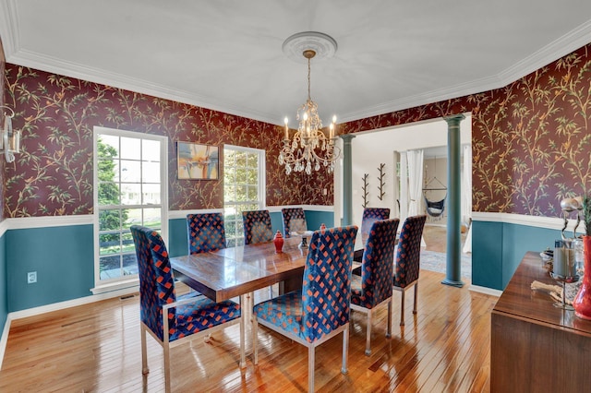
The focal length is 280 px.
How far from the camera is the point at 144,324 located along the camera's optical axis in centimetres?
193

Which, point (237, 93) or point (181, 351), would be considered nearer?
point (181, 351)

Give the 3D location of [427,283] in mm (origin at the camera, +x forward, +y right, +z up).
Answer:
(3871, 1842, -1221)

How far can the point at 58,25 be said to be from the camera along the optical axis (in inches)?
89.2

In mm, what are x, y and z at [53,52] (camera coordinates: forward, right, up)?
(2699, -2366, 1411)

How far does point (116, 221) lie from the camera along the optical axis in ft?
11.3

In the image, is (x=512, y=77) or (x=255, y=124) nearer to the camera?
(x=512, y=77)

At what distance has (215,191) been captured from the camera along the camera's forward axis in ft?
14.1

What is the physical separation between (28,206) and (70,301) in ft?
3.65

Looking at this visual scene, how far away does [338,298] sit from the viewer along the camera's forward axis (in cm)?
187

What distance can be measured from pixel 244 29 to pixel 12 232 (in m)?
2.98

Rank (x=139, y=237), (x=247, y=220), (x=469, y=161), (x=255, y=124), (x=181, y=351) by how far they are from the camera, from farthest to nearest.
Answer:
(x=469, y=161), (x=255, y=124), (x=247, y=220), (x=181, y=351), (x=139, y=237)

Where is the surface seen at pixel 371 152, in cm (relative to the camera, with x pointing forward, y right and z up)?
(777, 214, 123)

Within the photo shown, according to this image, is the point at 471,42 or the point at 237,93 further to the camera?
the point at 237,93

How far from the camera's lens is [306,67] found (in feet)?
9.93

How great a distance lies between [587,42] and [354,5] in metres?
2.13

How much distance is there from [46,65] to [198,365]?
3296 millimetres

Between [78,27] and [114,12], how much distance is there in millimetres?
464

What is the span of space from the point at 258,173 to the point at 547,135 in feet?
12.9

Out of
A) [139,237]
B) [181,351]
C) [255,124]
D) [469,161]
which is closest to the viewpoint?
[139,237]

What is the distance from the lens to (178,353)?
219 centimetres

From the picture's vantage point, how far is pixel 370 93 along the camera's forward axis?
3.81 m

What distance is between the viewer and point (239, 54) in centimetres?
275
